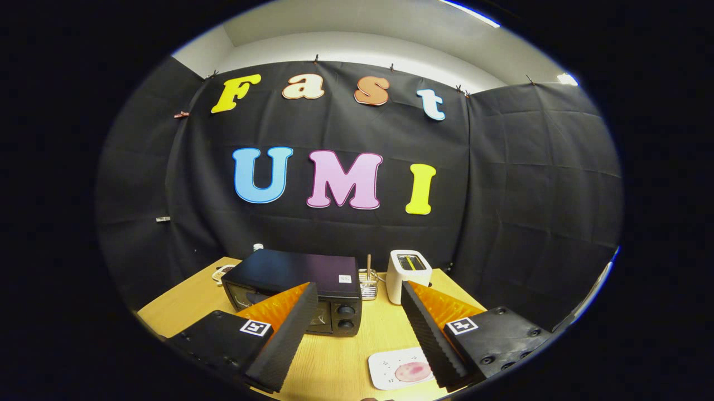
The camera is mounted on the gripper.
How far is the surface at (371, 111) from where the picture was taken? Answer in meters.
0.863 meters
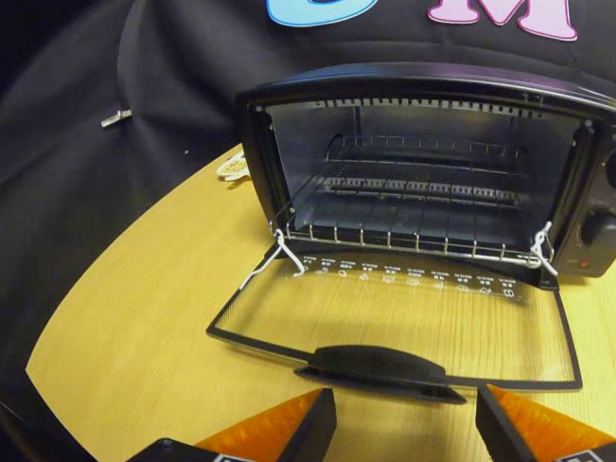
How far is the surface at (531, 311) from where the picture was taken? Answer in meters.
0.204 meters
